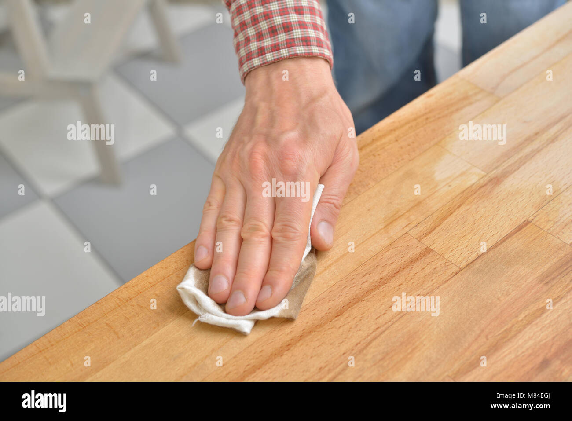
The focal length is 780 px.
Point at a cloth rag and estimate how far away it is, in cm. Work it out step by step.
Position in the image: (246, 323)
Edge pixels: (194, 312), (315, 266)
Apparent size = √((315 - 194)² + (312 - 266)²) = 129 px
Real size ≈ 9.0 cm
Depth = focal length · real size / apparent size = 780 · 9.0 / 129 = 54.4 cm
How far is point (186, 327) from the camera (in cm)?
54.0
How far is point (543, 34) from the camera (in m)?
0.704
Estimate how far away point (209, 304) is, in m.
0.542
